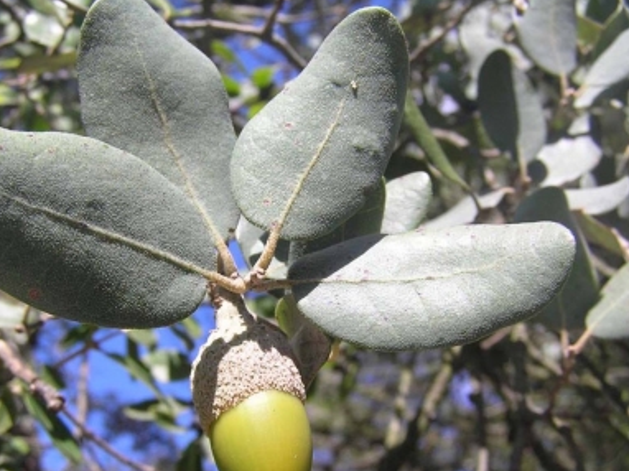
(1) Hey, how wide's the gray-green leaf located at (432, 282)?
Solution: Roughly 0.6 in
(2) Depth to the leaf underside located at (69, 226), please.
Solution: Roughly 5.6 in
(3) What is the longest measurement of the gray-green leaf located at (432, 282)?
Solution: Roughly 1.3 in
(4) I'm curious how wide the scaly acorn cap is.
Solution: Roughly 0.6 in
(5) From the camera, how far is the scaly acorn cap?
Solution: Roughly 6.1 in
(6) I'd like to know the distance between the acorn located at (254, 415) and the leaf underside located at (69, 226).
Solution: Roughly 1.3 in
